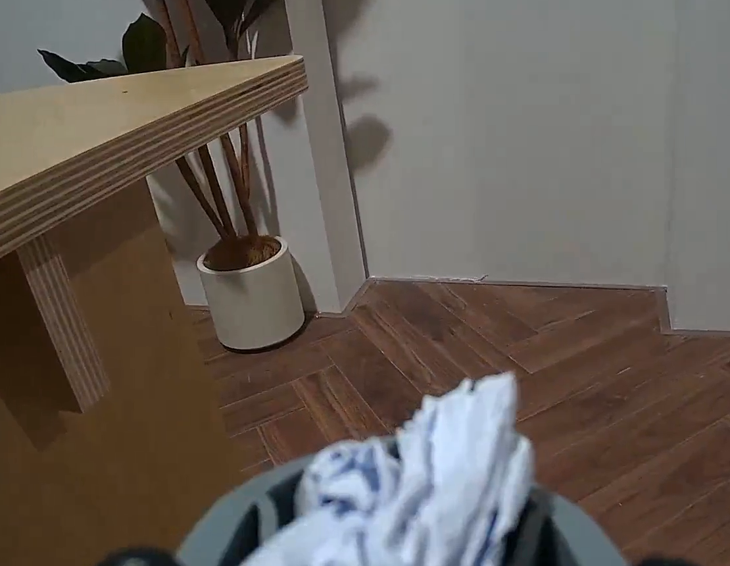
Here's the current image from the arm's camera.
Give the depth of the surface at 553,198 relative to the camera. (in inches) 59.8
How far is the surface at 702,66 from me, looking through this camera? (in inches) 43.4
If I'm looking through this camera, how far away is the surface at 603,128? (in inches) 55.1
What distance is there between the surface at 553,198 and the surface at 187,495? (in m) 1.301
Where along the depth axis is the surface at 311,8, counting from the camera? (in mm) 1448
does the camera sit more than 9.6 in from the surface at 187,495 yep
